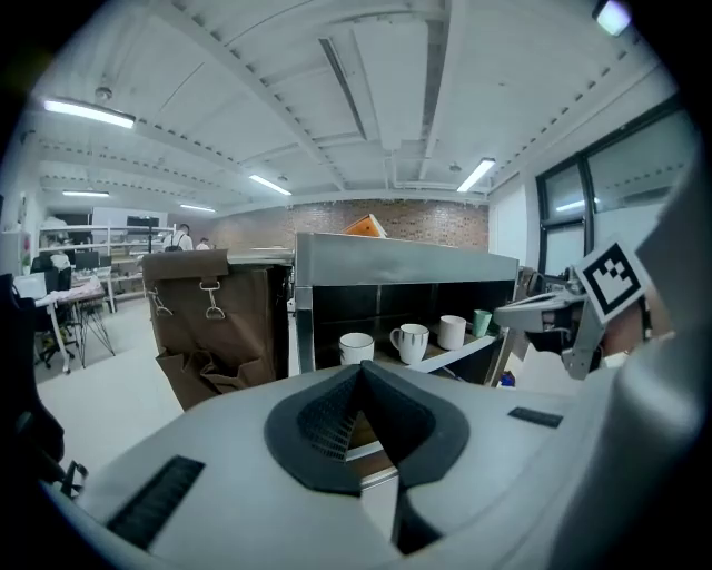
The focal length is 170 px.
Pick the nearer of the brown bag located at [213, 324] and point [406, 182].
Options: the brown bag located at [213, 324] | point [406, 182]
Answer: the brown bag located at [213, 324]
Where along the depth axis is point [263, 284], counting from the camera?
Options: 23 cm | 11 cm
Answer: 23 cm
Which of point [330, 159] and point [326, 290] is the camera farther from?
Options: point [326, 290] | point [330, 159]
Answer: point [330, 159]
